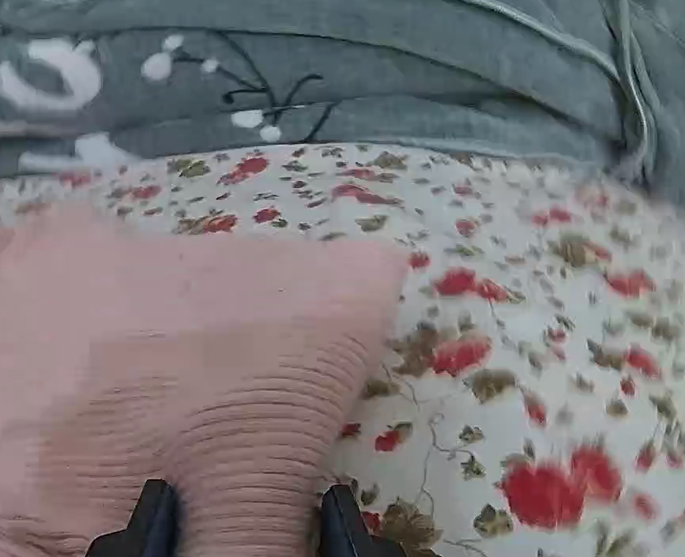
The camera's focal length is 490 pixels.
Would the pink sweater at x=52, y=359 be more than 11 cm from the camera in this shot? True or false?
True

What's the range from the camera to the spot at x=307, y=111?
33.8 cm

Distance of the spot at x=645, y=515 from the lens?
10.8 cm

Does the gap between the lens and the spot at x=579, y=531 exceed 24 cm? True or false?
False

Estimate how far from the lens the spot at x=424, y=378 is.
15.6 cm

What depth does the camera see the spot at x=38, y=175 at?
33.5 cm

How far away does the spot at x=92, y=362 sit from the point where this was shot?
14.6 cm

